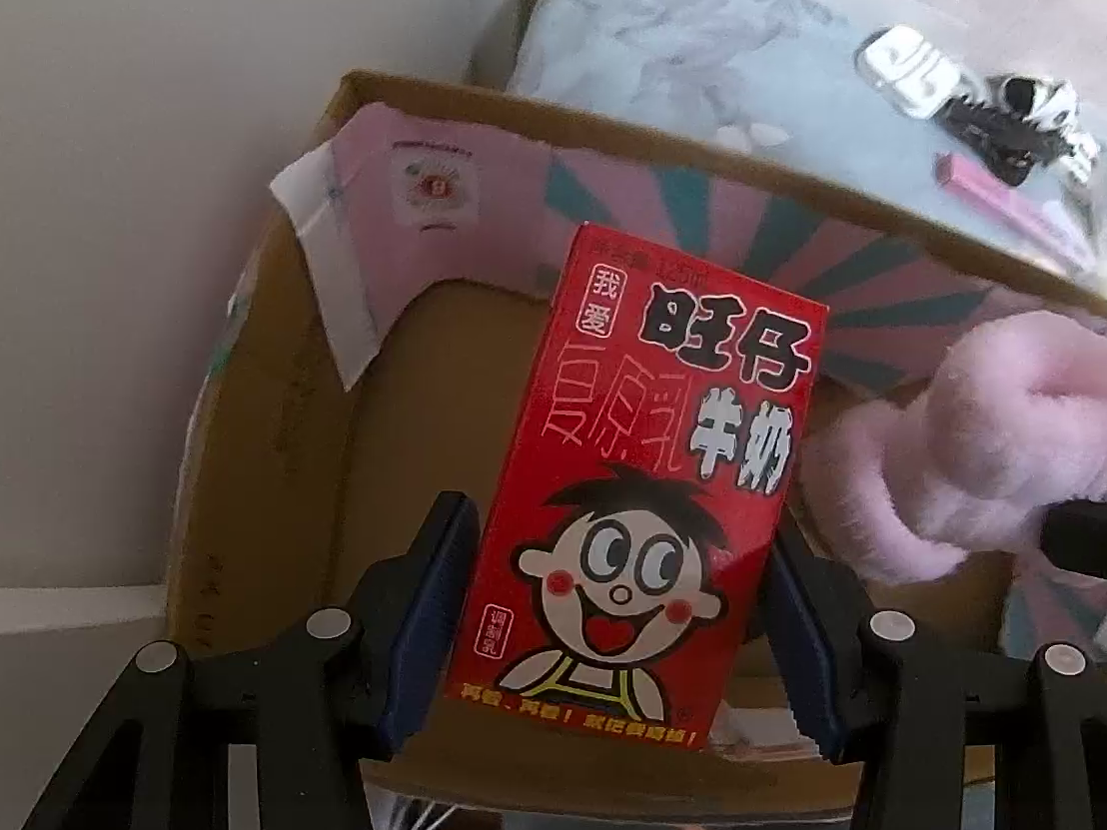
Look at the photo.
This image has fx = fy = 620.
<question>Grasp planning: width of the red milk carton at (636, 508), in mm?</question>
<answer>46 mm.</answer>
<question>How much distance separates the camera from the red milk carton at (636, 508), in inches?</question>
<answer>4 in.</answer>
